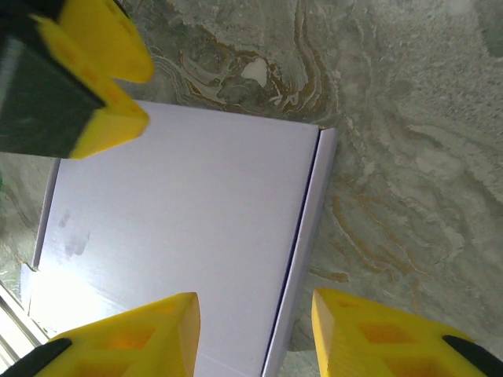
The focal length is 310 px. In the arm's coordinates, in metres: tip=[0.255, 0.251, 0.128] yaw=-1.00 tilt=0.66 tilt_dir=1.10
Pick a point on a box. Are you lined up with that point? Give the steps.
Box: at (181, 212)
Going straight down, the gripper lands at: (318, 262)
Error right in the image: about -0.077 m
Error up in the image: about 0.033 m
Image right, in the arm's axes = (cos(yaw), sin(yaw)) = (cos(-1.00), sin(-1.00)) = (0.540, -0.841)
Image up, in the arm's axes = (-sin(yaw), cos(yaw)) = (0.841, 0.540)
Move = error right * image right + error up * image up = -0.077 * (0.540, -0.841) + 0.033 * (0.841, 0.540) = (-0.014, 0.083) m
Goal = tip + move = (0.255, 0.251) + (-0.014, 0.083) = (0.241, 0.334) m
Length of the move = sqrt((-0.014)^2 + 0.083^2) = 0.084 m
Lined up (within 0.02 m)? 0.084 >= 0.02, so no
